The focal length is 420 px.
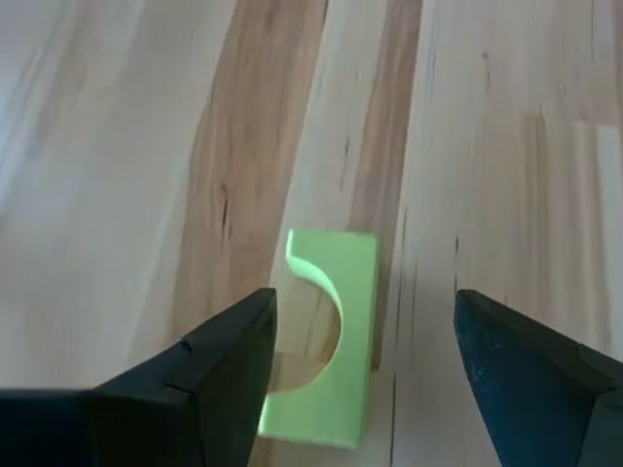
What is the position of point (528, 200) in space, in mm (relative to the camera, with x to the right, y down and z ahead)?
(85, -13, 158)

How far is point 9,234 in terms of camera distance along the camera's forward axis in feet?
0.55

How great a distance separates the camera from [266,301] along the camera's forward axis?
0.10m

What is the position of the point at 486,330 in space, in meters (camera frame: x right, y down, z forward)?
(0.038, 0.021, 0.088)

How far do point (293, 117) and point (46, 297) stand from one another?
0.12 m

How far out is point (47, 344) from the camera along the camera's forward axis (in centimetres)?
15.2

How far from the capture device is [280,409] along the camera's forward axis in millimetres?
115

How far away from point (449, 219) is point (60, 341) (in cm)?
14.8

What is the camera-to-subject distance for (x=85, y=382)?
0.15m

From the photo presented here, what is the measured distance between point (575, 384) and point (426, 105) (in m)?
0.14

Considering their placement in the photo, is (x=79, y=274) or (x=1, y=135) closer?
(x=79, y=274)

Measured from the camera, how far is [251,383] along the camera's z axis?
8.1 centimetres

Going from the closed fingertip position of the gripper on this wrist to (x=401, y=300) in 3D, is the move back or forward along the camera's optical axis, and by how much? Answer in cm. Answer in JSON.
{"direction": "forward", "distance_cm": 4.1}

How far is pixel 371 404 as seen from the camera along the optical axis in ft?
0.46

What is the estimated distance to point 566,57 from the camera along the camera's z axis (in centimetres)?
17.9

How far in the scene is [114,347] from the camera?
0.15 meters

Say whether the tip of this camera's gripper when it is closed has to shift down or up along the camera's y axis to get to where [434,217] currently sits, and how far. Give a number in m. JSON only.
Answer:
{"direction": "up", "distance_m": 0.026}

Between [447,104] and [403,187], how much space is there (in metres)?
0.04

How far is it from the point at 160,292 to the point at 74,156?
71mm

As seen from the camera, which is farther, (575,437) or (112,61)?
(112,61)

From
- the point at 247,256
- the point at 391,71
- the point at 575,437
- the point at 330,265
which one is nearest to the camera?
the point at 575,437

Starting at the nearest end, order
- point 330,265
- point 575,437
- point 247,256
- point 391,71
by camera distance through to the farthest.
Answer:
point 575,437 → point 330,265 → point 247,256 → point 391,71

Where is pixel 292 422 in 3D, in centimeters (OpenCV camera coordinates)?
(-0.5, 5.1, 11.4)

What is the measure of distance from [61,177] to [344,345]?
13.5cm

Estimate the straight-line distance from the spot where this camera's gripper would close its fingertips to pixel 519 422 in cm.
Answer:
4.3

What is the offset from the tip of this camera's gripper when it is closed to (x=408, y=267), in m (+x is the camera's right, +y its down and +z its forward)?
(0.019, -0.007, 0.044)

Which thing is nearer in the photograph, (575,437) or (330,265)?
(575,437)
